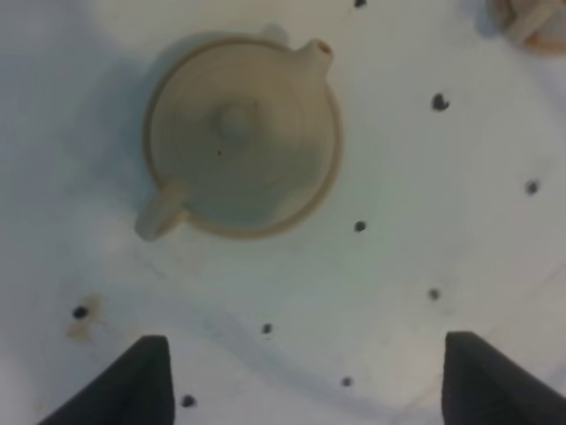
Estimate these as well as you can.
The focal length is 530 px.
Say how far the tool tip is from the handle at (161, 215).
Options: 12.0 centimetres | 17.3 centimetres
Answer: 17.3 centimetres
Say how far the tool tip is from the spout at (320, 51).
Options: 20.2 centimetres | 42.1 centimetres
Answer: 20.2 centimetres
